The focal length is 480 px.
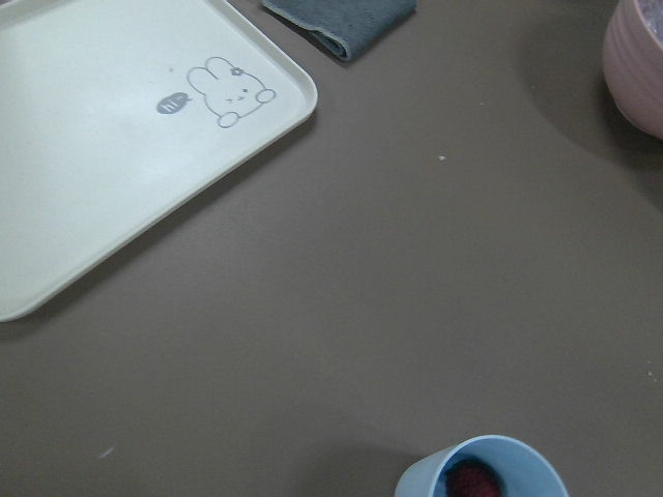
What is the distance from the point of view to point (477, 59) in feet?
1.57

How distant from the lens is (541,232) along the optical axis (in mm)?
406

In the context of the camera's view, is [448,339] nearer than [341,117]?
Yes

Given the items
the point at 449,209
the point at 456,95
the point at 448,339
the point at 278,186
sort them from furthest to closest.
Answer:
the point at 456,95, the point at 449,209, the point at 278,186, the point at 448,339

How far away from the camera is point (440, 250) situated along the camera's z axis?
14.93 inches

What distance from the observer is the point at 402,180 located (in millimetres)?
399

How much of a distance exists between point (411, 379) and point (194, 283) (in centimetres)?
16.3

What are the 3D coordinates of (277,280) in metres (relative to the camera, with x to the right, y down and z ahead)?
(-0.039, 0.020, 0.341)

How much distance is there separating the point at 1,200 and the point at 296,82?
0.24 meters

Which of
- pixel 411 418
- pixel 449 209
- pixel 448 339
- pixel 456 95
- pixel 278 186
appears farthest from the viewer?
pixel 456 95

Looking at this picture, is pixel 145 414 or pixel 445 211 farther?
pixel 445 211

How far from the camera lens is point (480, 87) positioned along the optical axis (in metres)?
0.46

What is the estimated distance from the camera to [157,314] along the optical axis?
31.5 centimetres

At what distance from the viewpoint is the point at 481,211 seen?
402mm

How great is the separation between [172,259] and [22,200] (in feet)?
0.35

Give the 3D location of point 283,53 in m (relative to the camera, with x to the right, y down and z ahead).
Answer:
(-0.042, -0.169, 0.412)

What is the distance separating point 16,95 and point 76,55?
57 mm

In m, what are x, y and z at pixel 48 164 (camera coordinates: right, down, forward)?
(-0.200, -0.062, 0.339)

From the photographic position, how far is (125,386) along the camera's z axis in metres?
0.29

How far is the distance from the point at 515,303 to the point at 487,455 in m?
0.13

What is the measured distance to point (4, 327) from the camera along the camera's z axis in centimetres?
29.3

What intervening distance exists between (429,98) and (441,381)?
0.25 metres

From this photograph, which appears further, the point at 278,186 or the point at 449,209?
the point at 449,209
